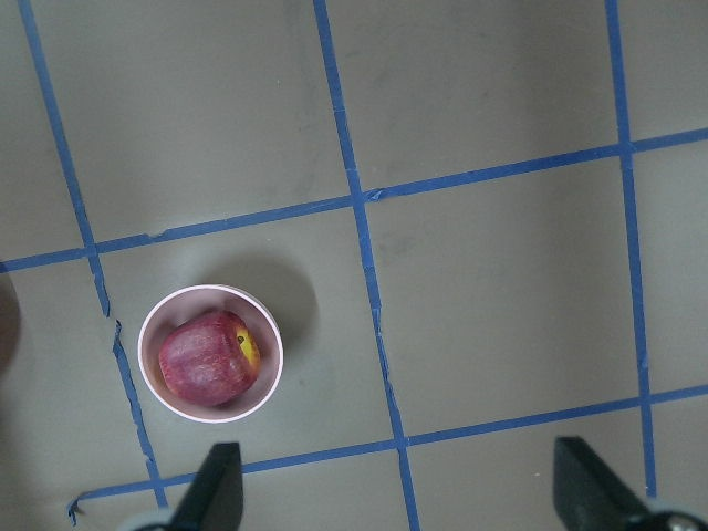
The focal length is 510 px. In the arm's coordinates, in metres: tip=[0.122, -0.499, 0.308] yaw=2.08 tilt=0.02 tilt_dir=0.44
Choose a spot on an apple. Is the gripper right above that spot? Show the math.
Apple: at (205, 356)
Going straight down, the gripper lands at: (372, 288)
Offset right in the picture ~ -0.141 m
Offset up in the picture ~ -0.046 m
Picture right, in the arm's axes = (cos(yaw), sin(yaw)) = (cos(2.08), sin(2.08)) = (-0.487, 0.873)
Picture up, in the arm's axes = (-sin(yaw), cos(yaw)) = (-0.873, -0.487)
Move = offset right * picture right + offset up * picture up = -0.141 * (-0.487, 0.873) + (-0.046) * (-0.873, -0.487) = (0.109, -0.101) m
Goal = tip + move = (0.122, -0.499) + (0.109, -0.101) = (0.231, -0.600) m
Length of the move = sqrt(0.109**2 + (-0.101)**2) = 0.149 m
Lined up (within 0.02 m)? 0.149 >= 0.02, so no
